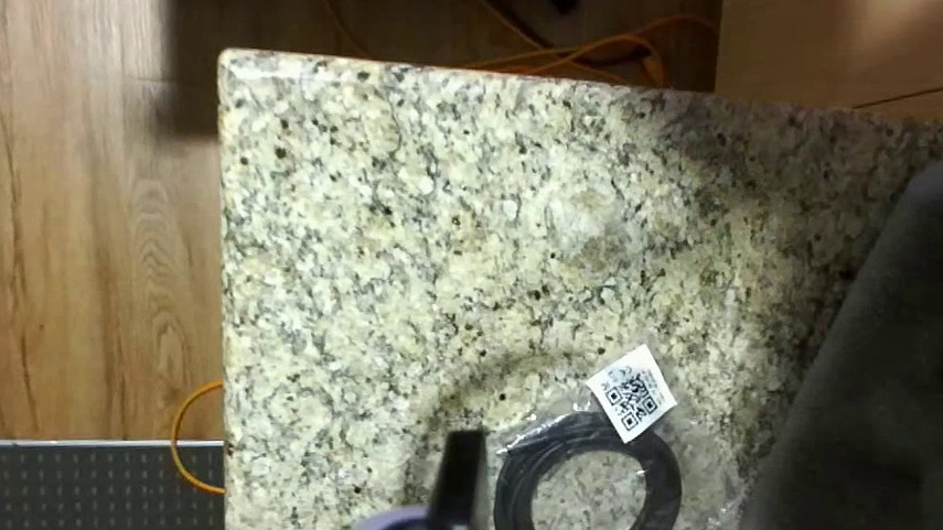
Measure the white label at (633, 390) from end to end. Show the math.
True size ~ 5.0 cm
Endpoints: (614, 361), (654, 422)
Size in pixels = sqrt((654 - 614)**2 + (422 - 361)**2) = 73 px
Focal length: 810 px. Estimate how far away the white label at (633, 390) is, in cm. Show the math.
Distance from the camera = focal length * true size / size in pixels = 810 * 5.0 / 73 = 55.5 cm
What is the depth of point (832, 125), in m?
0.56
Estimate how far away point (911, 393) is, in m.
0.58
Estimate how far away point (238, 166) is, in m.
0.49
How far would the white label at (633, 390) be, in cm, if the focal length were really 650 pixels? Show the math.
Distance from the camera = focal length * true size / size in pixels = 650 * 5.0 / 73 = 44.5 cm
